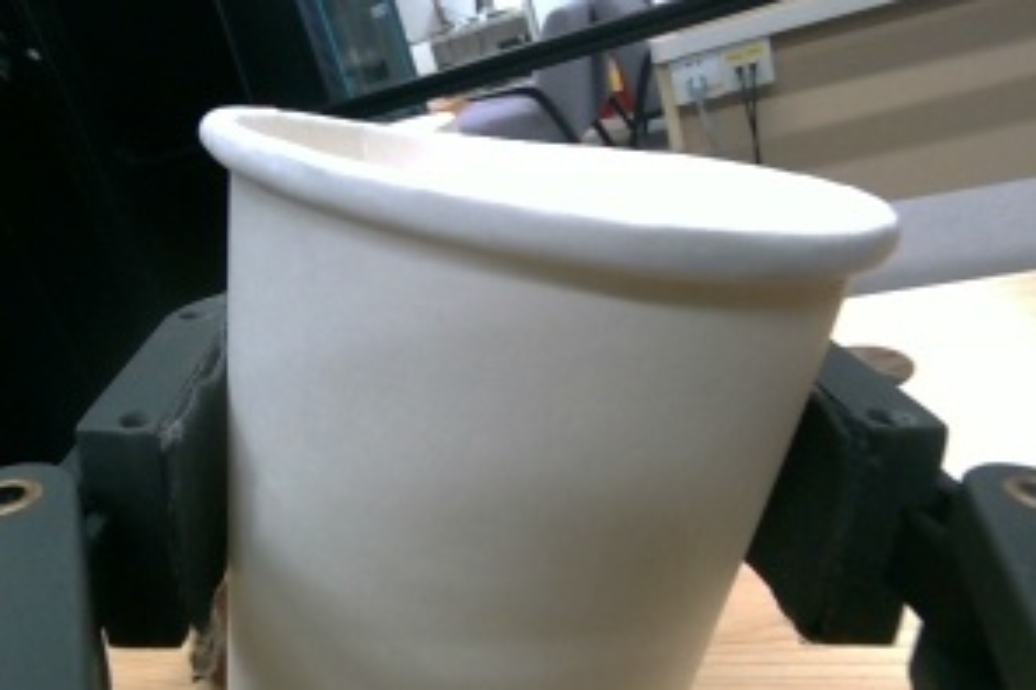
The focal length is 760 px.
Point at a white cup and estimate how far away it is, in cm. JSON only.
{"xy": [533, 313], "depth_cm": 5.5}
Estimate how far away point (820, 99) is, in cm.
136.0
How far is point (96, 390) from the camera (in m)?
1.451
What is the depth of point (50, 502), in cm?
6.5
